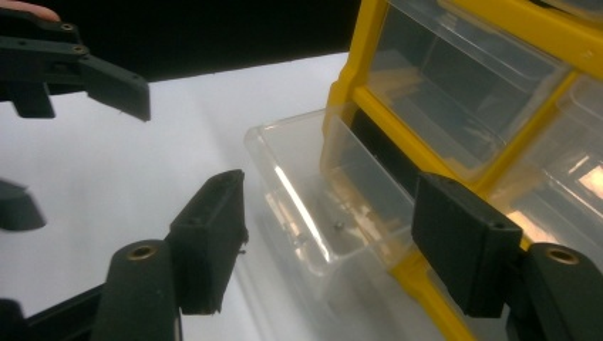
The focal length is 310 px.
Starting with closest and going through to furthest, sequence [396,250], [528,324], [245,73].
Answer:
[528,324] → [396,250] → [245,73]

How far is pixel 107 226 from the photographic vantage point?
277 mm

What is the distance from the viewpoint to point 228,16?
1.497 ft

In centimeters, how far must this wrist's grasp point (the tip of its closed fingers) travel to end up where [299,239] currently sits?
8.2

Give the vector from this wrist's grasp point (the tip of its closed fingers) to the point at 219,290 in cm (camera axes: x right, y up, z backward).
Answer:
(-2.8, -2.2, 3.8)

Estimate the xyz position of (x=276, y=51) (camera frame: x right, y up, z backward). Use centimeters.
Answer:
(-4.1, 20.0, -52.1)

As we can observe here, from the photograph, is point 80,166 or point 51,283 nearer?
point 51,283

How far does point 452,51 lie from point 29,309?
0.343 m

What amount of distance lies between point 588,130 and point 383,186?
117 millimetres

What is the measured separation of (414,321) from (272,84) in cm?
35.0

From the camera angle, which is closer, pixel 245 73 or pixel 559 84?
pixel 559 84

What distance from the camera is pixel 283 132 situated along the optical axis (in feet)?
0.808

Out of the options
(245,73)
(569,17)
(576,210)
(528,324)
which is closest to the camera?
(528,324)

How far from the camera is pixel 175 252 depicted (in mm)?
68

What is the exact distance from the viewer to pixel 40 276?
0.242 m

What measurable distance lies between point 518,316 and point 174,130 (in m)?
0.372

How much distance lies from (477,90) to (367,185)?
102 millimetres

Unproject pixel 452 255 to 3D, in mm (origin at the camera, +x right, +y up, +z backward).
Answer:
(39, -22, -79)

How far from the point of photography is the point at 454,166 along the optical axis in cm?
20.0

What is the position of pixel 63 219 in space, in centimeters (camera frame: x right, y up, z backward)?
(-21.4, -4.5, -27.7)

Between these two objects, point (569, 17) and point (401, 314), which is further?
point (401, 314)

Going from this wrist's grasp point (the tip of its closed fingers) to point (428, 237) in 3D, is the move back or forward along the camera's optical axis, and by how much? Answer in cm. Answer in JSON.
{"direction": "back", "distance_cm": 2.1}

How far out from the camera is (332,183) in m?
0.308

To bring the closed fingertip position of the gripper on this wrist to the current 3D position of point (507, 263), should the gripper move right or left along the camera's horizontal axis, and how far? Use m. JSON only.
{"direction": "right", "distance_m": 0.037}

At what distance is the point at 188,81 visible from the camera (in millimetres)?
436

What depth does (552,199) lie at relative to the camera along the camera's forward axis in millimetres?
157

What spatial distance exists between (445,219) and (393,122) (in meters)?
0.157
